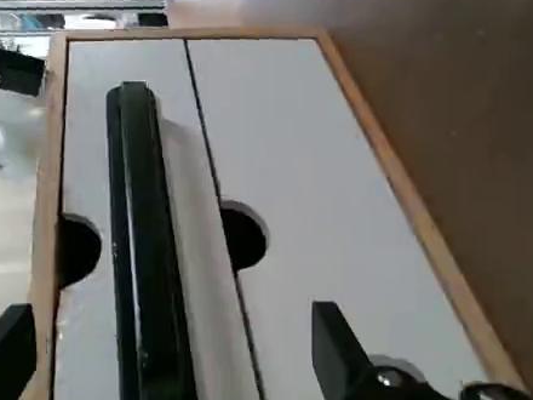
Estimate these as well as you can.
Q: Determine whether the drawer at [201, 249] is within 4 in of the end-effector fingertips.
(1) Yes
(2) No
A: 1
